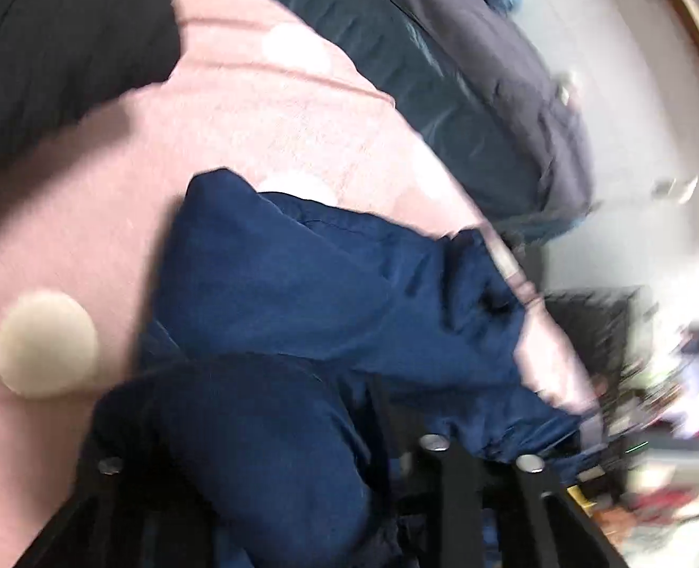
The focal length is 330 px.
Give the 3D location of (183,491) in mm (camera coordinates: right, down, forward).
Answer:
(-36, 46, 55)

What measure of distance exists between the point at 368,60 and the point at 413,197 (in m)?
0.694

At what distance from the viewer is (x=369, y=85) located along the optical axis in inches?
13.12

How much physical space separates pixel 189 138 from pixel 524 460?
0.852 ft

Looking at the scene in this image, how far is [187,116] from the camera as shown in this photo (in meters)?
0.202

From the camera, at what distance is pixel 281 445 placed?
60 millimetres

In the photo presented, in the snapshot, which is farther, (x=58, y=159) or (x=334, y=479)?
(x=58, y=159)

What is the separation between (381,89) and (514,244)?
0.667 metres

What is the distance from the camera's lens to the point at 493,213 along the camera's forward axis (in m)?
0.845

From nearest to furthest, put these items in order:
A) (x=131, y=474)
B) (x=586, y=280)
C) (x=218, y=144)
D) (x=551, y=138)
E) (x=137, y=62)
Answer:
(x=131, y=474) < (x=137, y=62) < (x=218, y=144) < (x=551, y=138) < (x=586, y=280)

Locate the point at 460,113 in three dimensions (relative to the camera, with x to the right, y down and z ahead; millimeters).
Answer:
(286, -428, 714)

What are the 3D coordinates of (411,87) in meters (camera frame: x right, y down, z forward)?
(0.176, -0.524, 0.755)

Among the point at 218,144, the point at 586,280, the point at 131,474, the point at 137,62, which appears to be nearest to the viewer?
the point at 131,474

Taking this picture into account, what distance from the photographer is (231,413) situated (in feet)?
0.203

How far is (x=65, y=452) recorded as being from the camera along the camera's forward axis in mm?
129

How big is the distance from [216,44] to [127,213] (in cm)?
17.7

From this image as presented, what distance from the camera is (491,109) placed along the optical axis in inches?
25.53

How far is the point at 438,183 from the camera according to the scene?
38.6 centimetres

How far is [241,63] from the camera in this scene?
23.1 cm

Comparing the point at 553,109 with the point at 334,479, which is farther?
the point at 553,109

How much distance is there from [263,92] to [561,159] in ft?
2.379

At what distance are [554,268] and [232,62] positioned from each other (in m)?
1.622

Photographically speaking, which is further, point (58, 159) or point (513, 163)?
point (513, 163)
